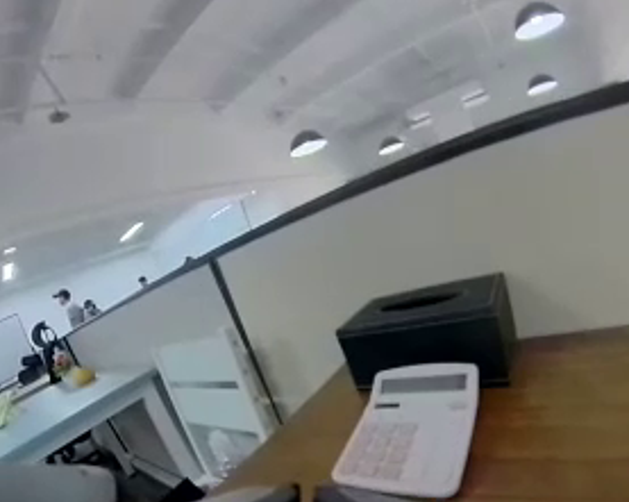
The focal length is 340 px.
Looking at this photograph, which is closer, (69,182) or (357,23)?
(69,182)

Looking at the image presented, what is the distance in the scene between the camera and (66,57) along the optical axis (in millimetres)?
2695

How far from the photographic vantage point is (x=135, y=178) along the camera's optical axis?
3.929 metres

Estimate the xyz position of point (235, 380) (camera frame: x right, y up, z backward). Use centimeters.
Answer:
(-16.3, -26.0, -65.0)

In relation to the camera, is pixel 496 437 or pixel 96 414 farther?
pixel 96 414

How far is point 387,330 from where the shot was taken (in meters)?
0.384

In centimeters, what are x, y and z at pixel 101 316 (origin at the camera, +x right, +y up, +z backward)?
(-89.6, -24.9, -127.9)

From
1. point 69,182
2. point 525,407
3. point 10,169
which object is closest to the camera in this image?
point 525,407

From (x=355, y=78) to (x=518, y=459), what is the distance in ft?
17.781

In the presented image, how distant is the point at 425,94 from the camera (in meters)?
5.481

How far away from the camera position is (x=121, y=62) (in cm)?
320.6

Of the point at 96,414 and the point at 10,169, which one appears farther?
the point at 10,169

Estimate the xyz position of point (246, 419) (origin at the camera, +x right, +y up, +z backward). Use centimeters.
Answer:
(-14.6, -35.1, -65.6)

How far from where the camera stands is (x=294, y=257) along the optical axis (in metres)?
0.601

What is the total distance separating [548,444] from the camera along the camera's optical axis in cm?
21.9

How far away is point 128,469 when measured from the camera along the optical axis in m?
1.699

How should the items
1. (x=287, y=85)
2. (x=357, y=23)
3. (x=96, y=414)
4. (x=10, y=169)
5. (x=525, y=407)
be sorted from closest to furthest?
1. (x=525, y=407)
2. (x=96, y=414)
3. (x=10, y=169)
4. (x=357, y=23)
5. (x=287, y=85)

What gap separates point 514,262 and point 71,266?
213.06 inches

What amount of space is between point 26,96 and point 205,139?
2381mm

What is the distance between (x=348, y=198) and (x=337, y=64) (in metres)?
4.737

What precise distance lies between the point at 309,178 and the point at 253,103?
1.770 m

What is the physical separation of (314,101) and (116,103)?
2.811 m

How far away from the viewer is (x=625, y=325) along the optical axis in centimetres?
32.6
